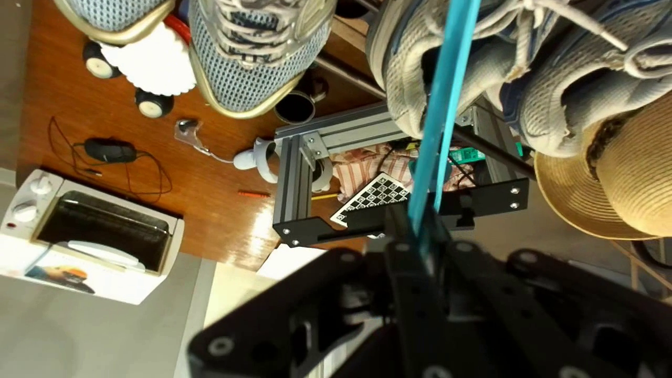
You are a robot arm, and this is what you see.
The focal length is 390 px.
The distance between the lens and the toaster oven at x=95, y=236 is 939 millimeters.
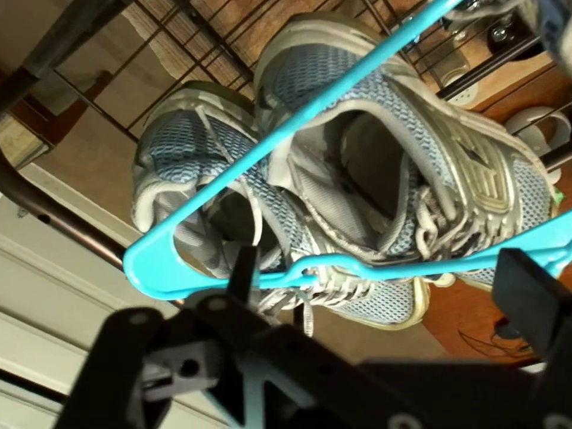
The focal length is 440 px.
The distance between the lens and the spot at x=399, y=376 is 89 millimeters.
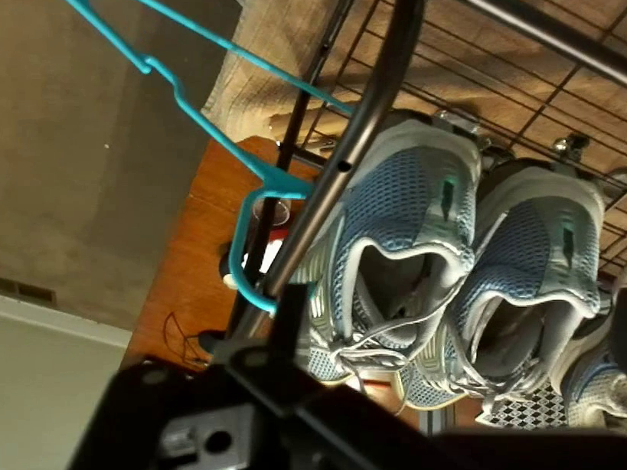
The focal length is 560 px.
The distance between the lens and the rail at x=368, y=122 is 240 millimeters.
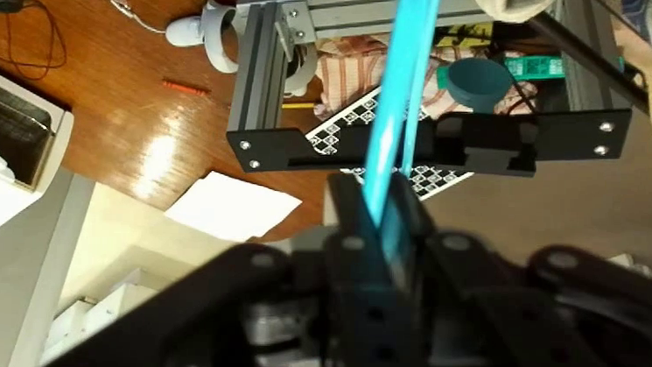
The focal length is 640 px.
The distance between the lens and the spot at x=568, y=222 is 2838 millimeters.
